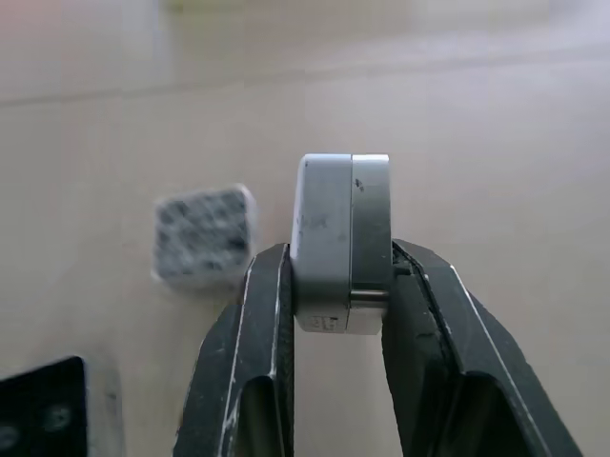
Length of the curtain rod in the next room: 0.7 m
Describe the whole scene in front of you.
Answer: Your two dark gripper fingers are holding a silver-grey, box-like object with rounded edges above a pale surface. Behind it to the left is a blurry, pale block with a mottled grey face, and a black object with a light side is partly in view at the lower left. The background is out of focus, with a thin line running across the surface.
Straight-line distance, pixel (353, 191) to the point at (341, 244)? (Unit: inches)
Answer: 0.5
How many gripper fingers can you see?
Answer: You can see two gripper fingers.
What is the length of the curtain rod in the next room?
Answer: The curtain rod in the next room is 0.7 m long.
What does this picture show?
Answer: It shows your dark gripper holding a small silver-grey object over a pale surface, with a couple of other objects off to the left.
